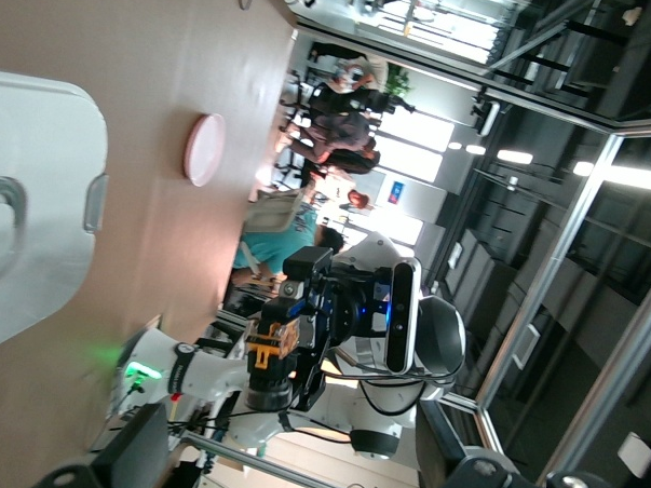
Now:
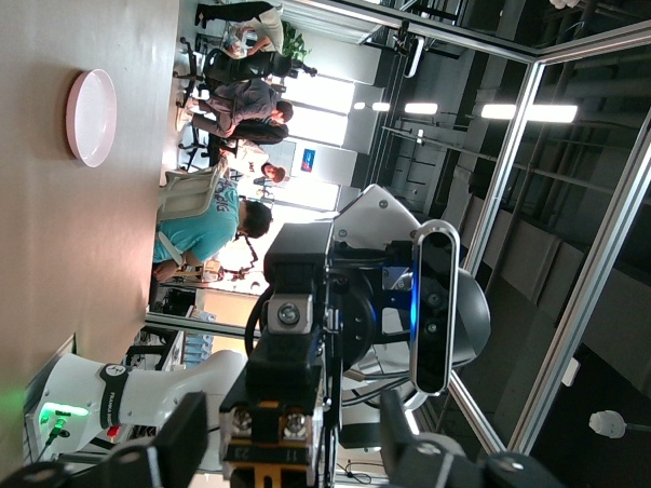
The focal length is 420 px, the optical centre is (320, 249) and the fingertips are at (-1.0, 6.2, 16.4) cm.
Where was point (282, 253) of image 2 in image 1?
[292, 259]
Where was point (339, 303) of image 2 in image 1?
[334, 299]
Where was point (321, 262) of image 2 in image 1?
[311, 267]
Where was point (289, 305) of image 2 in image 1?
[290, 284]
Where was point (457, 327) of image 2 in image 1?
[431, 342]
